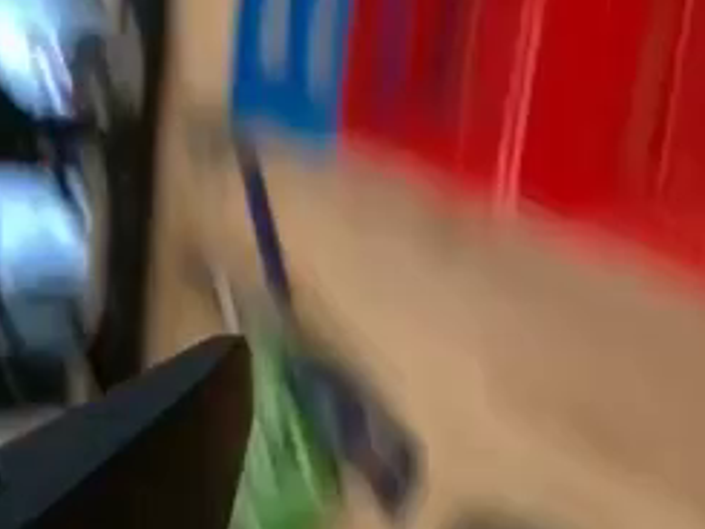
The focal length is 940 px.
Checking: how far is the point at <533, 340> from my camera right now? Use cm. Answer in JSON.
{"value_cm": 35.1}
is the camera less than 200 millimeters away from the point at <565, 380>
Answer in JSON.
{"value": false}
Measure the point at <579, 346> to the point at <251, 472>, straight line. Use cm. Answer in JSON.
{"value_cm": 28.5}
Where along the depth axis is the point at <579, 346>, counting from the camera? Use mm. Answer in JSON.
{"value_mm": 331}
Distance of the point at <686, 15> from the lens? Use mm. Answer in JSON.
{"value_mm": 278}
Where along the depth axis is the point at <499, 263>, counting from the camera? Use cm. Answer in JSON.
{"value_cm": 36.7}
